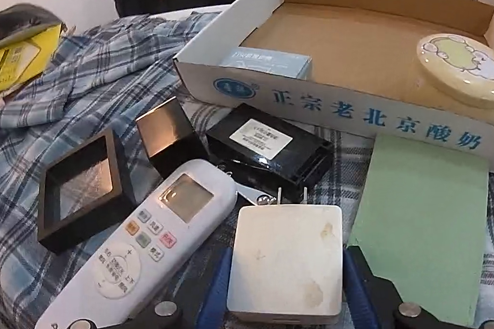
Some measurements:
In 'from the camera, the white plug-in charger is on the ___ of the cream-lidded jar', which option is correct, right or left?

Left

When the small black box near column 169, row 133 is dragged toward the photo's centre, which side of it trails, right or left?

Left

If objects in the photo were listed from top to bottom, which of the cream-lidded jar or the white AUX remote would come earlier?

The cream-lidded jar

